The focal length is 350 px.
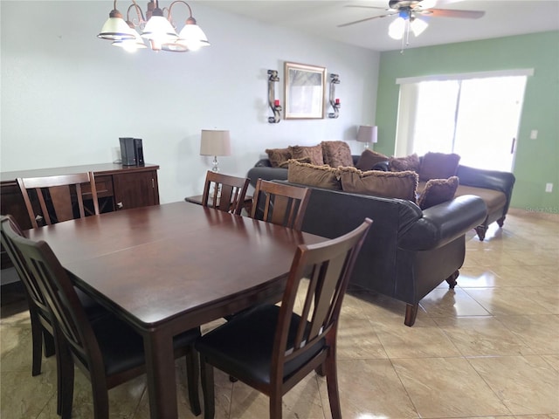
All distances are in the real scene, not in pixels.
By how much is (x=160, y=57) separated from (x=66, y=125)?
114cm

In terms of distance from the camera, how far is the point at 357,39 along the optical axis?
5336 mm

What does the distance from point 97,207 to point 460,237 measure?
2.65 meters

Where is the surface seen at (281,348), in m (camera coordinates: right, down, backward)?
(0.01, 0.48, -1.20)

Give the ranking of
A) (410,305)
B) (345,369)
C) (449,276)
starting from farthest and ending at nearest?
1. (449,276)
2. (410,305)
3. (345,369)

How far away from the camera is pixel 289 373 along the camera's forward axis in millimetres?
1321

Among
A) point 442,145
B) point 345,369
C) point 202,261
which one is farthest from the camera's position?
point 442,145

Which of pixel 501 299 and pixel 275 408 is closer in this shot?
pixel 275 408

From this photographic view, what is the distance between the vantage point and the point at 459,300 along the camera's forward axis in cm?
272

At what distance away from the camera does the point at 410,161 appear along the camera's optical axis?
15.3ft

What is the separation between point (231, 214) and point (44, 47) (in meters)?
2.15

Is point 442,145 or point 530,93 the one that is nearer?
point 530,93

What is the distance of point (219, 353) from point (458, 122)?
5.74m

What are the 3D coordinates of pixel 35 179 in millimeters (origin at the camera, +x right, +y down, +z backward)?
(-1439, -178, -2080)

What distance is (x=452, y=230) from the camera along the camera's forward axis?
2.25 meters

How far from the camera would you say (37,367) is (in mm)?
1903

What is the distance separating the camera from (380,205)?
2320 millimetres

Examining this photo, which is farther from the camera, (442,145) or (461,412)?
(442,145)

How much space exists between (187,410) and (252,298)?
32.4 inches

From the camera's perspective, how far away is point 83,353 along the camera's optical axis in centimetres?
132

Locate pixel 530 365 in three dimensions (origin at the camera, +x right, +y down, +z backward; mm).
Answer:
(1422, 883, -1998)

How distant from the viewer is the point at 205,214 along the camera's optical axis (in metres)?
2.23

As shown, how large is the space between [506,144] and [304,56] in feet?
10.8
